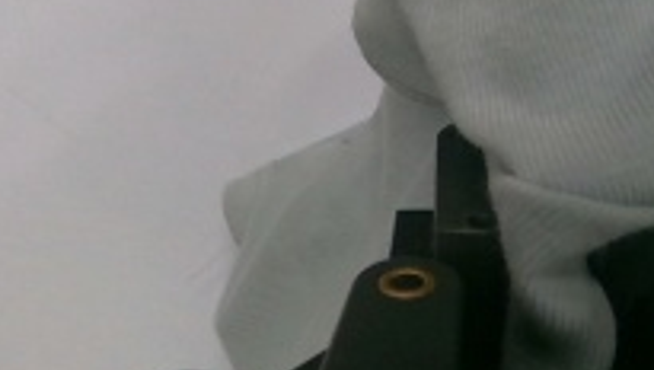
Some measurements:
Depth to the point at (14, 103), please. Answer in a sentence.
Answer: From where the picture was taken, the point at (14, 103) is about 0.275 m away.
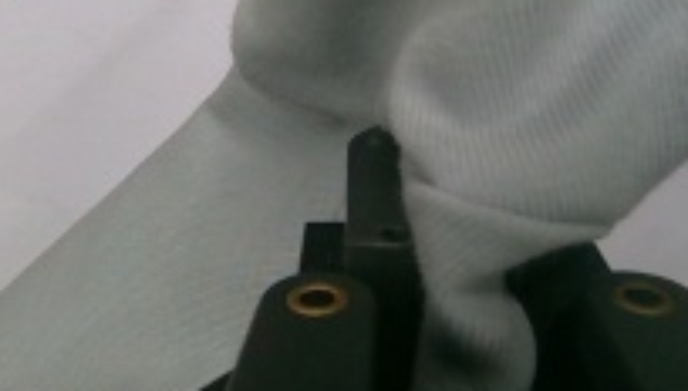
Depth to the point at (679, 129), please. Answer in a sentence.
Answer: From where the picture was taken, the point at (679, 129) is about 0.080 m away.
